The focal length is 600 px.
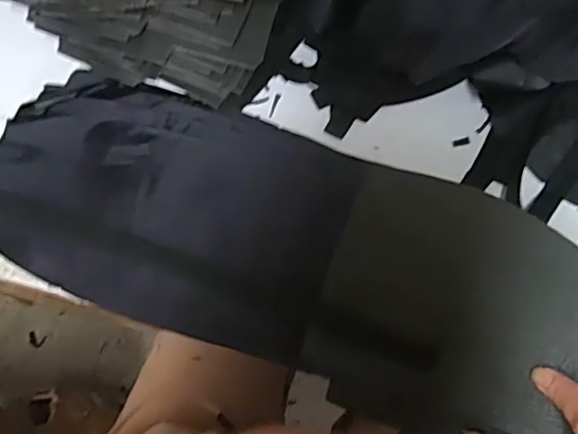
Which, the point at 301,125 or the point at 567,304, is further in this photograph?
the point at 301,125

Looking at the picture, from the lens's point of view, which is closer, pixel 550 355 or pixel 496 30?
pixel 550 355

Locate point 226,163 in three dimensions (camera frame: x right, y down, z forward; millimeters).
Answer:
(-58, -50, 562)

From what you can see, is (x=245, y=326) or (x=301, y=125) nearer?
(x=245, y=326)

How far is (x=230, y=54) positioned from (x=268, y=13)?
55 mm

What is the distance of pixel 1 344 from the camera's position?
1250 millimetres

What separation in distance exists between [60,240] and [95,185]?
5.8cm

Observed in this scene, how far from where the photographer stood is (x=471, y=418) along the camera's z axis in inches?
17.76

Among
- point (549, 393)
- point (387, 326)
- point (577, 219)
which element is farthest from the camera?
point (577, 219)

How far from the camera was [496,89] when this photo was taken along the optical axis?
0.574 metres

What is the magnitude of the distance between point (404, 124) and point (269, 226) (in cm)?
17.0

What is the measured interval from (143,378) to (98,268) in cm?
12.7

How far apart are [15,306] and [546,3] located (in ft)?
3.789

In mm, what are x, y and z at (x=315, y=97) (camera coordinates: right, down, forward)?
(26, -117, 583)

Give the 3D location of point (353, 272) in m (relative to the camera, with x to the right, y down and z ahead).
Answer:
(0.055, 0.047, 0.496)

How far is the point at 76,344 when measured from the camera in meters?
1.235

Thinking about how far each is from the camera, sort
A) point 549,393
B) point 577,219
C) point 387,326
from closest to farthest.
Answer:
1. point 549,393
2. point 387,326
3. point 577,219

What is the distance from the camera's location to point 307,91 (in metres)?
0.585

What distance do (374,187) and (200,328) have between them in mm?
191

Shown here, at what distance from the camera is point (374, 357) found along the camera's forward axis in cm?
47.8

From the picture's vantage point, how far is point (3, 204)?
1.779 ft

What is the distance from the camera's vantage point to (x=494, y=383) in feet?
1.466

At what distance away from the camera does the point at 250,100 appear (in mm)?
586
